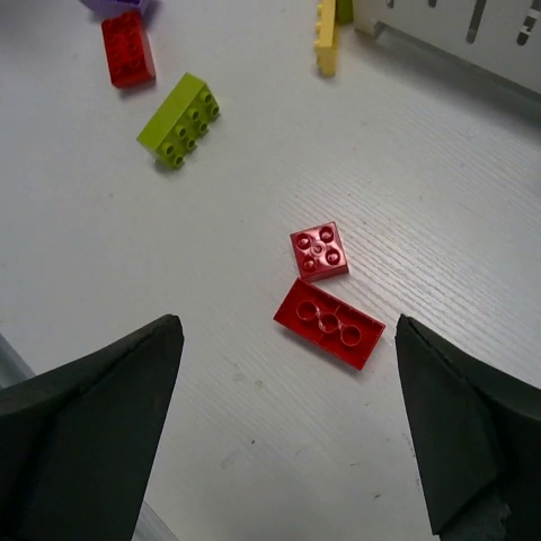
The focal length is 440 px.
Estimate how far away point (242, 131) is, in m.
0.343
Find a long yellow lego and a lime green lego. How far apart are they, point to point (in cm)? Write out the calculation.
Long yellow lego: at (327, 30), depth ≈ 31.6 cm
Lime green lego: at (183, 118), depth ≈ 32.2 cm
Gap across the image ≈ 12.2 cm
Depth gap = 32.2 - 31.6 = 0.6 cm
Distance = √(gap across the image² + depth gap²) = √(12.2² + 0.6²) = 12.2 cm
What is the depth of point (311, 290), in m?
0.285
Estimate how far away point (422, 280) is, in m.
0.295
